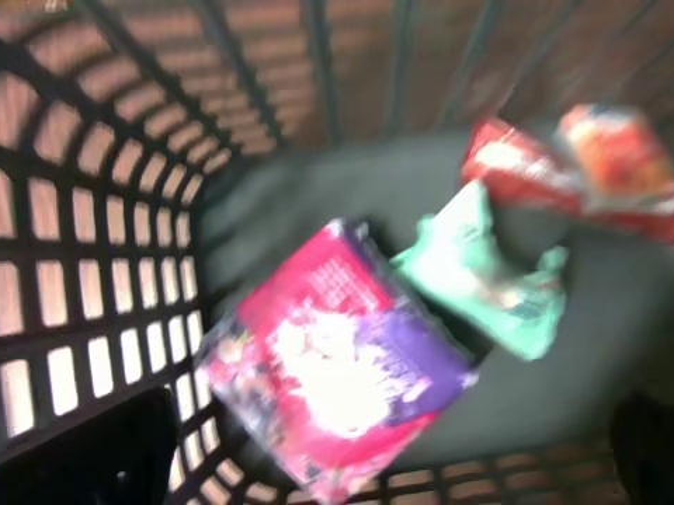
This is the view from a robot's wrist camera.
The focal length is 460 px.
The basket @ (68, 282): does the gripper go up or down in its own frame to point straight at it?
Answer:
down
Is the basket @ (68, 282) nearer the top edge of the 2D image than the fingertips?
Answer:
yes
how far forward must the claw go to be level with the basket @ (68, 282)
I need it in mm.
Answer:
95
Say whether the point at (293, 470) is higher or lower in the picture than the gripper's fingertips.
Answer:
lower
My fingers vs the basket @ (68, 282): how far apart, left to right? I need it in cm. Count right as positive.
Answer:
-13.7
